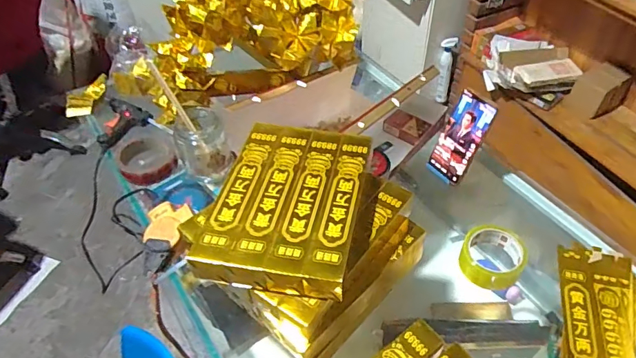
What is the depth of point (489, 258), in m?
0.656
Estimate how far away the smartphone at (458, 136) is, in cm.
76.7
